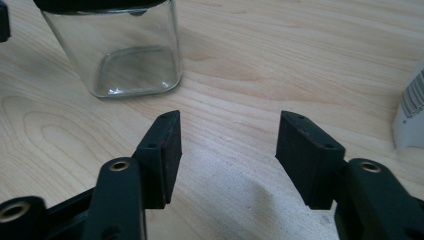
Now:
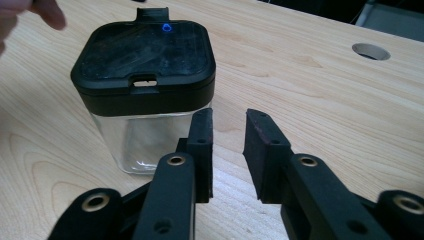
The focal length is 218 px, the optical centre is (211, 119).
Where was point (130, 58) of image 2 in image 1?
out of view
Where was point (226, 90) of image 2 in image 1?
[201, 26]
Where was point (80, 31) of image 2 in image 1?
out of view
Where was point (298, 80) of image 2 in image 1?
[276, 14]
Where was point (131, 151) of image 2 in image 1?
[97, 67]
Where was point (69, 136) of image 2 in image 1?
[39, 74]
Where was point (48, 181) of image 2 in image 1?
[19, 112]
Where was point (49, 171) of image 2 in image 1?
[19, 104]
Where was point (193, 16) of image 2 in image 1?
out of view
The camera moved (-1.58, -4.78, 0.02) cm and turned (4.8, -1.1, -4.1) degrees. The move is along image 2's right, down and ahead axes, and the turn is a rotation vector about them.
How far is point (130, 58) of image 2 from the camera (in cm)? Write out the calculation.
In image 1: out of view, so can't triangulate
Depth by eye ≈ 11.4 cm
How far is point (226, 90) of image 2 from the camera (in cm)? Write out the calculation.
In image 1: (201, 26)
Lens distortion: small
Without the rotation = (201, 26) rotated by (-4.8, 1.1, 4.1) degrees = (211, 47)
Shift in y = 47 - 90 = -43 px
Pixels from centre = 47 - 119 = -72 px
Depth = (focal length · move down - pixels from centre · move ahead) / shift = (218 · (-4.78) - (-72) · 0.02) / (-43) = (-1042.04 - (-1.44)) / (-43) = -1040.6 / (-43) = 24.2 cm
